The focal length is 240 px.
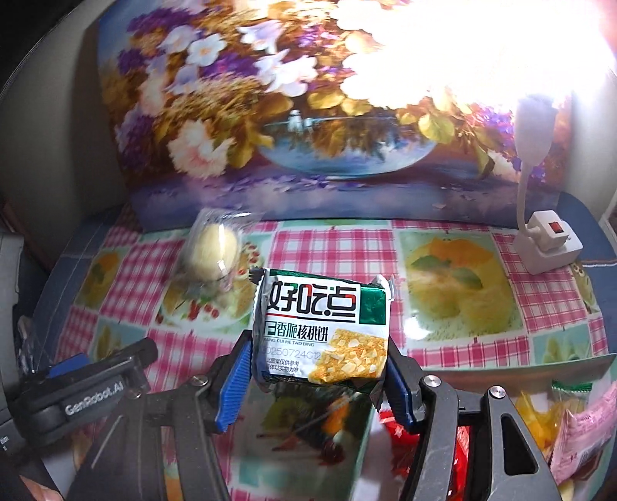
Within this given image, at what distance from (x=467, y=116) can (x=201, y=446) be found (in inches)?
10.96

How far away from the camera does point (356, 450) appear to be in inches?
4.96

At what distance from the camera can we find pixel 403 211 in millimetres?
229

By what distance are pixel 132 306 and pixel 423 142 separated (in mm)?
361

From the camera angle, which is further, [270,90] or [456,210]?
[456,210]

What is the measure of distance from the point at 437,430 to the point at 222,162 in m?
0.270

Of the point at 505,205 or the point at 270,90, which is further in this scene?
the point at 505,205

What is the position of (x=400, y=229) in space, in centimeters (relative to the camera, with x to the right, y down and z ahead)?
(9.0, -4.3, 23.0)

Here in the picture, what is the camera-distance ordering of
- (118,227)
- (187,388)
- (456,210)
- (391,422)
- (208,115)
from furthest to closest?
(118,227)
(456,210)
(208,115)
(391,422)
(187,388)

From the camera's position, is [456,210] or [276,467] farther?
[456,210]

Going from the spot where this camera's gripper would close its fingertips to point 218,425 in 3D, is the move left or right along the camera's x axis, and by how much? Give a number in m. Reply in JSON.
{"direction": "left", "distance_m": 0.031}

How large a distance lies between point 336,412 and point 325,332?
0.086 meters

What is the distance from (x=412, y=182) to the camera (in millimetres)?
207

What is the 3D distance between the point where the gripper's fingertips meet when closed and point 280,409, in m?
0.072

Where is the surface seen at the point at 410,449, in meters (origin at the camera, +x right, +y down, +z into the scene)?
(0.055, 0.100, 0.097)

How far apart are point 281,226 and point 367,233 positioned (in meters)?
0.093

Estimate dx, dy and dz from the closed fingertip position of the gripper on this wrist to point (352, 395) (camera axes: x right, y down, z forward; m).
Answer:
(0.027, 0.051, 0.021)

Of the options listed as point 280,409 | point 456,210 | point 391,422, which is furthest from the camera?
point 456,210

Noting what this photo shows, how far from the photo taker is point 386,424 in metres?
0.108

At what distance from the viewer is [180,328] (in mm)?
198

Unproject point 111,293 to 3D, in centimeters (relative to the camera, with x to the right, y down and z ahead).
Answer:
(-28.3, 3.0, 24.3)

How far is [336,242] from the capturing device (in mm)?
230

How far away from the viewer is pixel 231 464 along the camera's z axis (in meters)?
0.126

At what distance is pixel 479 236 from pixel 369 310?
0.655ft

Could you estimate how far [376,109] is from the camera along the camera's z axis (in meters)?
0.168

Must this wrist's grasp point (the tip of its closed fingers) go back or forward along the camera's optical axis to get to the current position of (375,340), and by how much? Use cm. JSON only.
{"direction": "back", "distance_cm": 3.3}

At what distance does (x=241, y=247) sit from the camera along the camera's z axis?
0.229 meters
